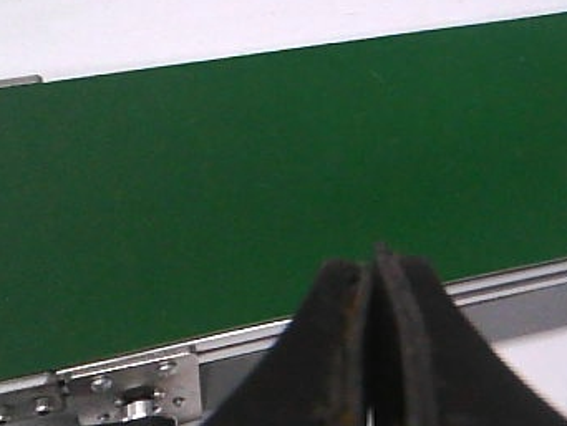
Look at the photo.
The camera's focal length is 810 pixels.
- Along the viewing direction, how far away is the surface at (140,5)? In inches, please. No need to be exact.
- About 21 inches.
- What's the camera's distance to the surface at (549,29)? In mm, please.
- About 426 millimeters.
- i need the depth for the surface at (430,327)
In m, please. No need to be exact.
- About 0.09 meters.
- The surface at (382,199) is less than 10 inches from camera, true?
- Nope.
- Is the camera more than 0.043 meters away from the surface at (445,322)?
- Yep.
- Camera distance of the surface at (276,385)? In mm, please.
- About 83 millimeters.
